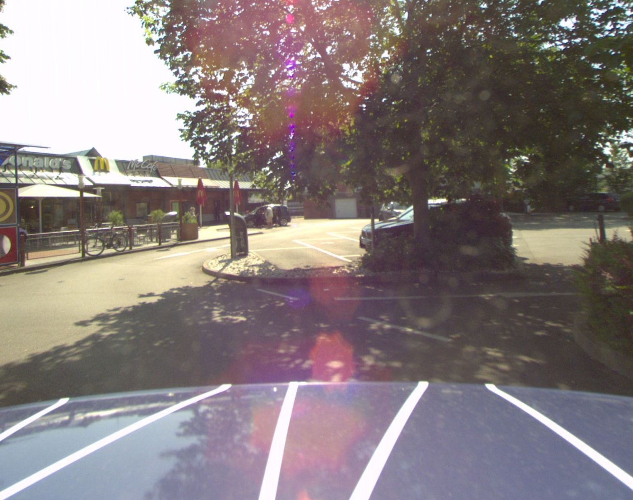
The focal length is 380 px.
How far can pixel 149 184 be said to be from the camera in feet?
88.2

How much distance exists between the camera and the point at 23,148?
452 inches

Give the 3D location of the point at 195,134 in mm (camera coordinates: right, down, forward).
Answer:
(-3297, -3131, 9891)

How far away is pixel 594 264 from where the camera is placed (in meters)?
4.35

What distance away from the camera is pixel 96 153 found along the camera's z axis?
2465 centimetres

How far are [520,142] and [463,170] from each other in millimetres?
3932

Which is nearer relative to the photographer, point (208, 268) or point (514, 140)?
point (514, 140)

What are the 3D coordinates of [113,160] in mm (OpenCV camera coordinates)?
(-14363, -6330, 25633)

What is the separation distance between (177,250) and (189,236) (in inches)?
87.7

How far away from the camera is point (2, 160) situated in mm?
13209

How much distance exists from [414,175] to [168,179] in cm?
2461

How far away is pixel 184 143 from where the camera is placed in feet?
30.2

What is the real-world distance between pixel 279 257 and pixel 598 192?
34.1 meters

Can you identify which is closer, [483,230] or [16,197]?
[483,230]

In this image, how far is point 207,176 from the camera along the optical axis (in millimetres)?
33927

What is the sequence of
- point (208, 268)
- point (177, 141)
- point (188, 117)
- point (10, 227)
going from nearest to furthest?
point (188, 117) < point (177, 141) < point (208, 268) < point (10, 227)

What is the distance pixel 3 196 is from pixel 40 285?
452 cm

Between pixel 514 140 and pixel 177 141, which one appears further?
pixel 177 141

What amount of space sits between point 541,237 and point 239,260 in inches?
555

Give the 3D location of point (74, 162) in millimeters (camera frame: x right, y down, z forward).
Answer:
(-15553, -5553, 23151)

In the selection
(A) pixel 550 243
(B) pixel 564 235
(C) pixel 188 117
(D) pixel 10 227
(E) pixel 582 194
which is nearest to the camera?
(C) pixel 188 117

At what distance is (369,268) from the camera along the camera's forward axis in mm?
9584

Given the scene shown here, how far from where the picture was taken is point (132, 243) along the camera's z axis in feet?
55.2
